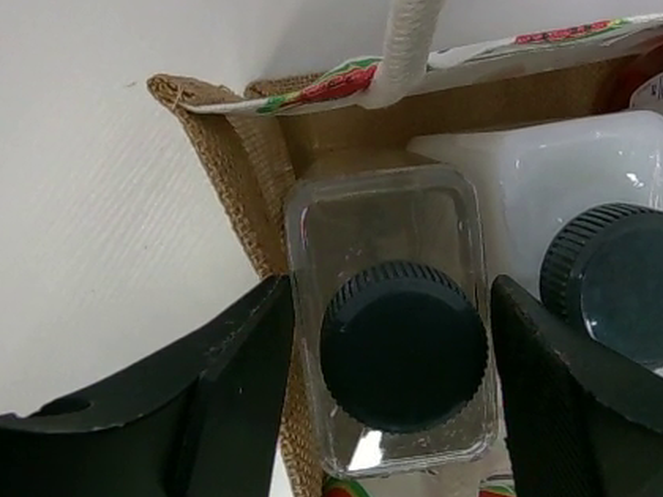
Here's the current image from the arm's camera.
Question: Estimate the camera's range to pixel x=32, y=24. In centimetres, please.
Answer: 28.8 cm

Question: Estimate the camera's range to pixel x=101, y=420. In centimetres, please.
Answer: 7.1 cm

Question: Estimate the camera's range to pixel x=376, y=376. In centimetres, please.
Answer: 12.9 cm

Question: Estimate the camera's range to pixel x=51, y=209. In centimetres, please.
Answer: 30.3 cm

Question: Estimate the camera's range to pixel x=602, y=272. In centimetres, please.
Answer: 12.1 cm

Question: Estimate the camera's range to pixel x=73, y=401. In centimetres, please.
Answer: 8.3 cm

